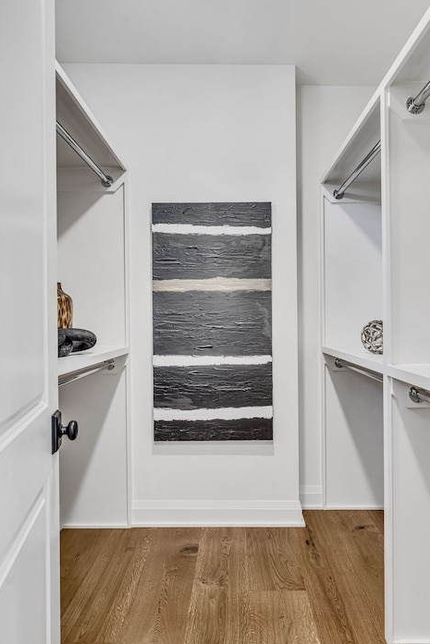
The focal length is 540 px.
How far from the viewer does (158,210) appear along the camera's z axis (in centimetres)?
301

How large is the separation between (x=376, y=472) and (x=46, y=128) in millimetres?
2772

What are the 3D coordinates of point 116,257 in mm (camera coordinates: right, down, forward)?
(-544, -360, 3018)

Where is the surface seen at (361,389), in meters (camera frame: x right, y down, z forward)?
(0.88, 0.41, 3.20)

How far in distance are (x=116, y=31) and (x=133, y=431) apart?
6.85 feet

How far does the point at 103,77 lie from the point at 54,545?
2.62 metres

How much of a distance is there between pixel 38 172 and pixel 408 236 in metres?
1.20

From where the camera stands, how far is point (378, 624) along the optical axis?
1.92 m

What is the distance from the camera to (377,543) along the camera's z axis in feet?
8.73

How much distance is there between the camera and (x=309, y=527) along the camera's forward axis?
2906 mm

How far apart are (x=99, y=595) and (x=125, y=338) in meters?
1.28

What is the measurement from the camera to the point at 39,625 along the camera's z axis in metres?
1.10

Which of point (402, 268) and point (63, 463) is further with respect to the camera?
point (63, 463)

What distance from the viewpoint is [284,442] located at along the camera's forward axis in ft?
9.88

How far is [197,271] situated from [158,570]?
152 cm

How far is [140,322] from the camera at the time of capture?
306cm

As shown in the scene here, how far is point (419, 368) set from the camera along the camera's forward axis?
168cm

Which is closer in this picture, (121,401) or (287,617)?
(287,617)

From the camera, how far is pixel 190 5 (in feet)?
8.02

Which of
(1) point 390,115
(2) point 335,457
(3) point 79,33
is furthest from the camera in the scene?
(2) point 335,457

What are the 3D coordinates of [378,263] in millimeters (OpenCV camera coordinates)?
(992, -353, 3223)

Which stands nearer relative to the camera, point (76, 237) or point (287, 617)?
point (287, 617)

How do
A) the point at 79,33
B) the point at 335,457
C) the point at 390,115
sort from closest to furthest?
the point at 390,115 < the point at 79,33 < the point at 335,457
